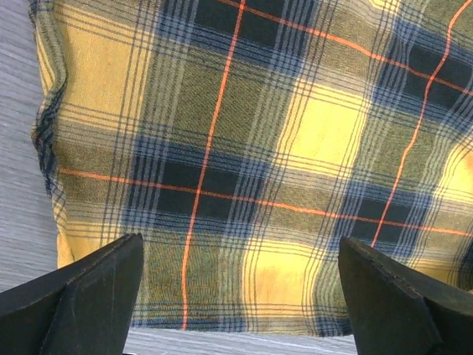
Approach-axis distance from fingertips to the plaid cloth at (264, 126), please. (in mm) 85mm.
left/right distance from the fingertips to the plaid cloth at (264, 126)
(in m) 0.014m right.
